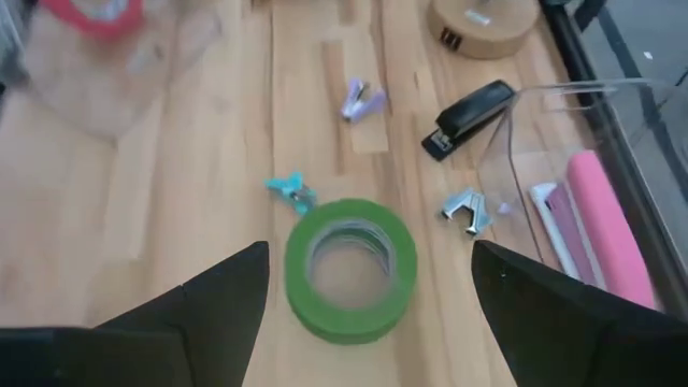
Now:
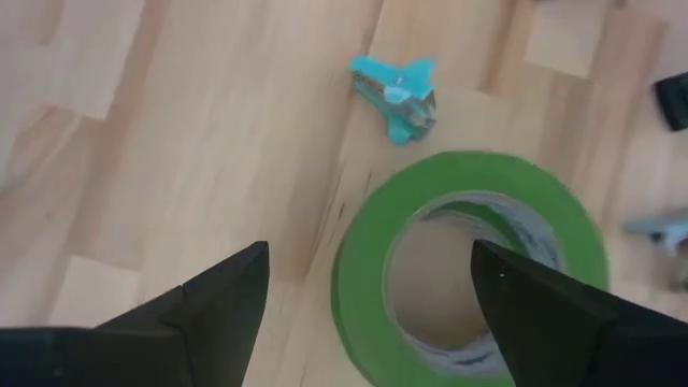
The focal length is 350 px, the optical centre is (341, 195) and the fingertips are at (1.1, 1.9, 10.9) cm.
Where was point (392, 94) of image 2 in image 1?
[286, 191]
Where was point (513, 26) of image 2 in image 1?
[342, 140]
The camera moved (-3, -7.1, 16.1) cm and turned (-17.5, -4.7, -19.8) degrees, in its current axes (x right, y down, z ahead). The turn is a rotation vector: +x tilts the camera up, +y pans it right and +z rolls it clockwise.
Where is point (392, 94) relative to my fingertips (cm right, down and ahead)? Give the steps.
Same point in image 1: (286, 191)
Lens distortion: small
With the camera's turn undone = (286, 191) rotated by (17.5, 4.7, 19.8) degrees = (336, 68)
Disparity in x = 336 - 392 = -56 px
Pixels from centre = 336 - 341 = -5 px
Depth = (focal length * move right - pixels from centre * move ahead) / disparity = (350 * (-3) - (-5) * 16.1) / (-56) = (-1050 - (-80.5)) / (-56) = -969.5 / (-56) = 17.3 cm
Right of the camera = (x - centre x) * depth / focal length = (392 - 341) * 17.3 / 350 = 2.5 cm
Down from the camera = (y - centre y) * depth / focal length = (94 - 195) * 17.3 / 350 = -5.0 cm
Offset = (right, down, depth) - fingertips = (2.5, -5.0, 17.3) - (1.1, 1.9, 10.9) = (1.4, -6.9, 6.4) cm
Between the fingers? no
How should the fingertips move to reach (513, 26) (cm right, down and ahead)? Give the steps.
Same point in image 1: (342, 140)
Lens distortion: small
With the camera's turn undone = (342, 140) rotated by (17.5, 4.7, 19.8) degrees = (412, 32)
Disparity in x = 412 - 513 = -101 px
Pixels from centre = 412 - 341 = 71 px
Depth = (focal length * move right - pixels from centre * move ahead) / disparity = (350 * (-3) - 71 * 16.1) / (-101) = (-1050 - 1143.1) / (-101) = -2193.1 / (-101) = 21.7 cm
Right of the camera ~ 10.8 cm
Down from the camera ~ -10.7 cm
Offset = (right, down, depth) - fingertips = (10.8, -10.7, 21.7) - (1.1, 1.9, 10.9) = (9.7, -12.6, 10.8) cm
Between the fingers? no
